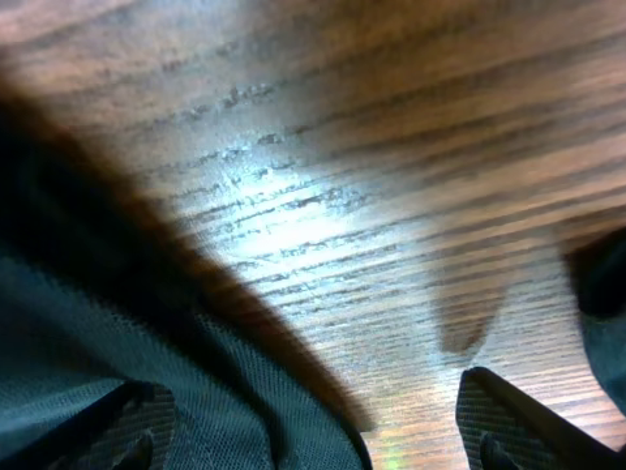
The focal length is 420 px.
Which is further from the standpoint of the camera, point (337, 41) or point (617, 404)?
point (617, 404)

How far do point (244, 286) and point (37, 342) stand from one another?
4.1 centimetres

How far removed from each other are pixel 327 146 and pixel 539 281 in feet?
0.165

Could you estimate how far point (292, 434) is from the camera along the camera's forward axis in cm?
11.5

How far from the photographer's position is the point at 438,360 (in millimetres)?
99

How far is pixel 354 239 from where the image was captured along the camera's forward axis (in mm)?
72

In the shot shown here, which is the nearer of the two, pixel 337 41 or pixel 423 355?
pixel 337 41

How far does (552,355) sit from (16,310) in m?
0.112

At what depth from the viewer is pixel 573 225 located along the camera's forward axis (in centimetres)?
7.0

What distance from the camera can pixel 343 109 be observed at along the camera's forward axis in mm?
56

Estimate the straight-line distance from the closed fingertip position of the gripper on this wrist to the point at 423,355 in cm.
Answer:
2.6

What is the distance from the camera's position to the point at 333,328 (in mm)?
90

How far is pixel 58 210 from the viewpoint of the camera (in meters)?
0.066

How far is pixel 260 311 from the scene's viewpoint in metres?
0.086

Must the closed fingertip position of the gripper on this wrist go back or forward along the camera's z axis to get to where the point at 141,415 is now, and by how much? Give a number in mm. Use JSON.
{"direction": "back", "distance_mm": 17}

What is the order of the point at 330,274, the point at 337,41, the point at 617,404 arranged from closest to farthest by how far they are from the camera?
the point at 337,41
the point at 330,274
the point at 617,404

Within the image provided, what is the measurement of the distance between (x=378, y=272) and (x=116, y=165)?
47 millimetres

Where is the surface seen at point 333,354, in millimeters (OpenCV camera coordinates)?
(5, 27, 97)

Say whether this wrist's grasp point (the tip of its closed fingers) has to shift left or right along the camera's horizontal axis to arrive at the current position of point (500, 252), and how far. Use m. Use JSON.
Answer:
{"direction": "right", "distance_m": 0.033}

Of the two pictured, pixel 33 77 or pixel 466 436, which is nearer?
pixel 33 77

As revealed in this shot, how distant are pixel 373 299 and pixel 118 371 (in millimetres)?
55

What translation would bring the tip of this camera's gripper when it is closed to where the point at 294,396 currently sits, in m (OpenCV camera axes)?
(-0.005, 0.005, 0.008)

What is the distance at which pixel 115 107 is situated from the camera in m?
0.055

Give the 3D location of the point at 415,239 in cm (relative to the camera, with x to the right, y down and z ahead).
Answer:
(1.7, 0.1, 7.2)

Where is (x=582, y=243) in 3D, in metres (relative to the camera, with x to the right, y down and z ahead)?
(0.047, 0.001, 0.073)

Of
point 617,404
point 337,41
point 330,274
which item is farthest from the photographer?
point 617,404
